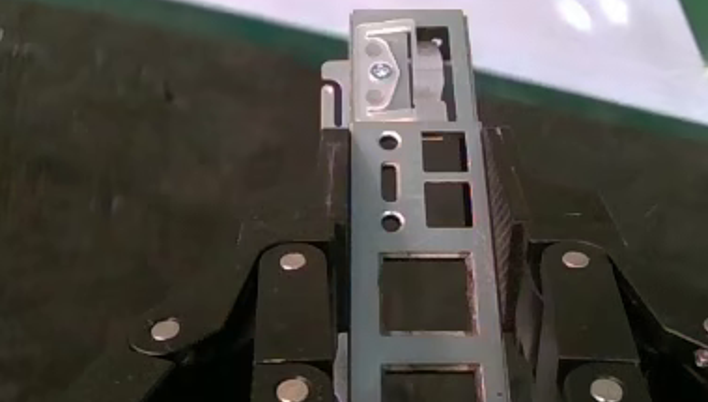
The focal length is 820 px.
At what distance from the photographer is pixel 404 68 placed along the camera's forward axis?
174 mm

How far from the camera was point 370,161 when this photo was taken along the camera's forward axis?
0.524ft

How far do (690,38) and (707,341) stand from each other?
1.775 ft

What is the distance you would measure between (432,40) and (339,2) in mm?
259

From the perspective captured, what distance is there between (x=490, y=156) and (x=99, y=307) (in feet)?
0.295

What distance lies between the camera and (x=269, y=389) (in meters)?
0.096

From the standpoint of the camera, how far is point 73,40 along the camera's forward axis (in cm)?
20.4

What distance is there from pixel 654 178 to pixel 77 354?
0.204 m

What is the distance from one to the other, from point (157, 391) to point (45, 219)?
0.314ft

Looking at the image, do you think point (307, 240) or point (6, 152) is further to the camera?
point (6, 152)

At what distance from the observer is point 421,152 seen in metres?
0.161

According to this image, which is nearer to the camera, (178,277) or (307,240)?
(307,240)

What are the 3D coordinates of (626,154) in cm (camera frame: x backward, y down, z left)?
(-28.5, -1.7, -9.7)

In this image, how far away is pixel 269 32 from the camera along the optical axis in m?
0.237

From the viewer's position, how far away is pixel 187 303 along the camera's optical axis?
0.370ft

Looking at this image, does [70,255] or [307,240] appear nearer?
[307,240]

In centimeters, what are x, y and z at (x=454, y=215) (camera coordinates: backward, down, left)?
(-15.7, 0.3, -2.0)

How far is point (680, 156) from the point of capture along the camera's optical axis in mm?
300

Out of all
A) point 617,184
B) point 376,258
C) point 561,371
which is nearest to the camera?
point 561,371

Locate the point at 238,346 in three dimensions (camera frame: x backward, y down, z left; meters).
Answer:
(-0.111, 0.019, 0.015)

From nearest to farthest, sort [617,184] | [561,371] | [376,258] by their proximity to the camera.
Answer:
[561,371], [376,258], [617,184]

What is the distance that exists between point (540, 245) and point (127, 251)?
3.98 inches

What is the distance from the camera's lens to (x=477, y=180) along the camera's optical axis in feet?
0.515
